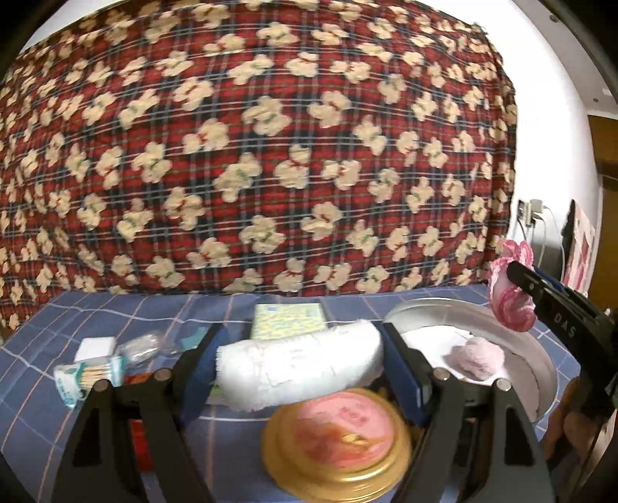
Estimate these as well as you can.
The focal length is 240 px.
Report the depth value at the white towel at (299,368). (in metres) approx. 0.093 m
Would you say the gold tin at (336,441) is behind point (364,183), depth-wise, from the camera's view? no
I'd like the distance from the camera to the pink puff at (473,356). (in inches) approx. 9.4 in
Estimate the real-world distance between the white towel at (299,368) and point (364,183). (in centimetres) approx. 40.1 cm
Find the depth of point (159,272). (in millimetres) approx. 394 mm
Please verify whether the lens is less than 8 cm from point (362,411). no
